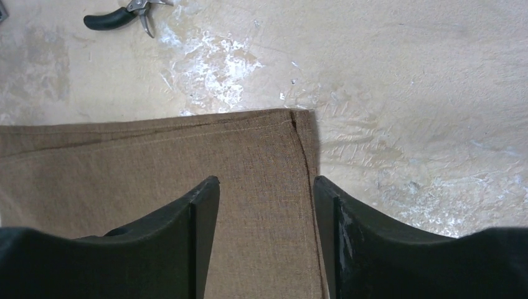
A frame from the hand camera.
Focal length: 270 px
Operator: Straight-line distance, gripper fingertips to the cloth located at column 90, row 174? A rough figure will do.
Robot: roughly 260 mm
